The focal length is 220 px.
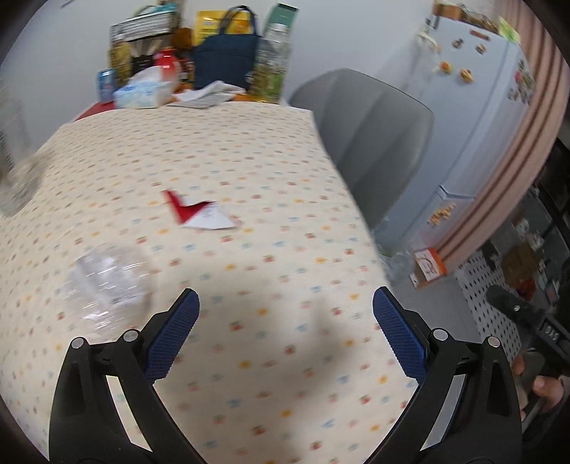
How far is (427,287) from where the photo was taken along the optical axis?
1172mm

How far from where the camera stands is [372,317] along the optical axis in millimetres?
189

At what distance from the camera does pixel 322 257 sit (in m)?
0.23

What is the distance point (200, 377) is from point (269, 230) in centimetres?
15.9

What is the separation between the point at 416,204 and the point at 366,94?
0.66 metres

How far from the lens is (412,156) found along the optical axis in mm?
446

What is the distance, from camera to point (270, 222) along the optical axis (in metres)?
0.24

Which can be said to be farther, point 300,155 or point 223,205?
point 300,155

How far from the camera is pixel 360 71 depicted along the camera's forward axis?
2.725 ft

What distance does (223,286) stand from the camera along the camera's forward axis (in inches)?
7.11

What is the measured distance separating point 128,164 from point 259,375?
320mm

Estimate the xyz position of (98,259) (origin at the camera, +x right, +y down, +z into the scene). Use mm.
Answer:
(-186, 31, 159)

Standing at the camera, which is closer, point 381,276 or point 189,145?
point 381,276

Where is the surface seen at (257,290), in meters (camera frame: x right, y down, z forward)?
(-0.024, 0.054, 0.185)

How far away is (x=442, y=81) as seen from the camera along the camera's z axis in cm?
64.7

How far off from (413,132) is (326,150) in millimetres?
304

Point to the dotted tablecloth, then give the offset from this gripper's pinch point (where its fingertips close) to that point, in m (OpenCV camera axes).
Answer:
[249,150], offset (-0.056, -0.160, 0.202)
